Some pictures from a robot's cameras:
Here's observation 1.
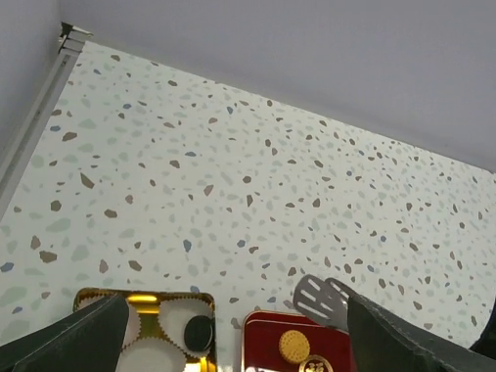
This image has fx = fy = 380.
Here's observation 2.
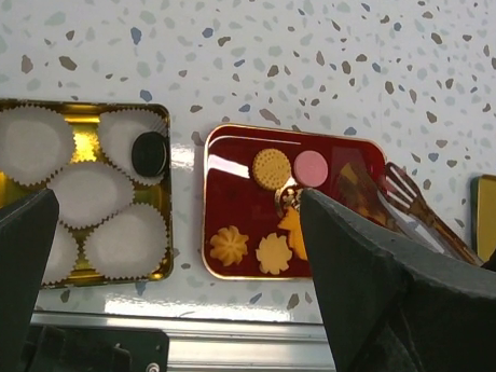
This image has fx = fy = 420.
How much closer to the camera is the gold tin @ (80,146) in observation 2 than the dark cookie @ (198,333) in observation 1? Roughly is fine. 7 cm
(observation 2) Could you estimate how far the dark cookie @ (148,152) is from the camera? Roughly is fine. about 43 cm
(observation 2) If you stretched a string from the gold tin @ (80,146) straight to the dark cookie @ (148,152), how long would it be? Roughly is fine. about 7 cm
